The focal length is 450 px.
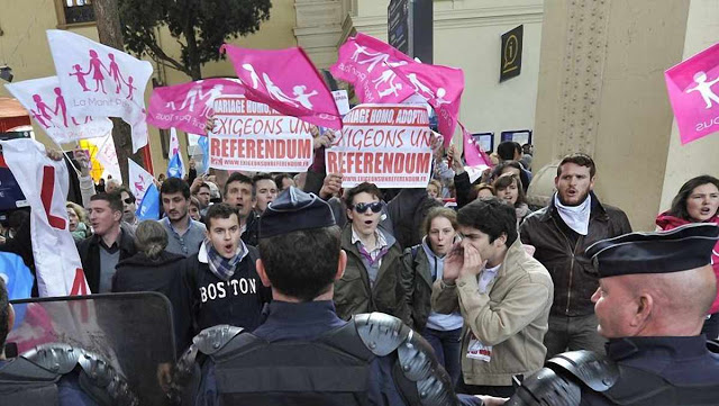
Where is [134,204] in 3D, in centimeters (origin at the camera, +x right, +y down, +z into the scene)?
(-239, 1, 482)

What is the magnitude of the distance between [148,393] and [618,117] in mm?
5619

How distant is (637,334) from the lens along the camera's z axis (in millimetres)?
1238

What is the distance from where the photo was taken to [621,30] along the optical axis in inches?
206

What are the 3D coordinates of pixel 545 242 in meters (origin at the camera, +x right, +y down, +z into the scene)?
(1.30, 0.28, 3.19)

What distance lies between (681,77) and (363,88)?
2.71 m

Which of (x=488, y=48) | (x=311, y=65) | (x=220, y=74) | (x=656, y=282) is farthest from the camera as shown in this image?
(x=220, y=74)

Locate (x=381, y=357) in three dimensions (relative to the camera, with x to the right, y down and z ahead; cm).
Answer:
(6, 44, 130)

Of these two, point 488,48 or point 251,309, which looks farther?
point 488,48

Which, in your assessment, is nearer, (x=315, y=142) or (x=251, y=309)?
(x=251, y=309)

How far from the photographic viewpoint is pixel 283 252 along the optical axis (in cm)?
137

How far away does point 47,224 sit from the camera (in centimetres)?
282

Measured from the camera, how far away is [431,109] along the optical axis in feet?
16.6

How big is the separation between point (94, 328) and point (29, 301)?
270 millimetres

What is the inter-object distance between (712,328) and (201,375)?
346cm

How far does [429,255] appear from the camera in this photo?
3.29 meters

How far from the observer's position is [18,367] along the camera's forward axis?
132 centimetres

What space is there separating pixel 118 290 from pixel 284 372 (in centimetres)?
203

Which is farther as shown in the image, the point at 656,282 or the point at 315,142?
the point at 315,142

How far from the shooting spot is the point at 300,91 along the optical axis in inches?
151

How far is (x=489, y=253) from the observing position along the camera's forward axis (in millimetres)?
2197

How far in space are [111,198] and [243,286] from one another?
1519 millimetres

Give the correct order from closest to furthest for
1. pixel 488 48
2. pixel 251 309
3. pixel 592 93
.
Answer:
1. pixel 251 309
2. pixel 592 93
3. pixel 488 48
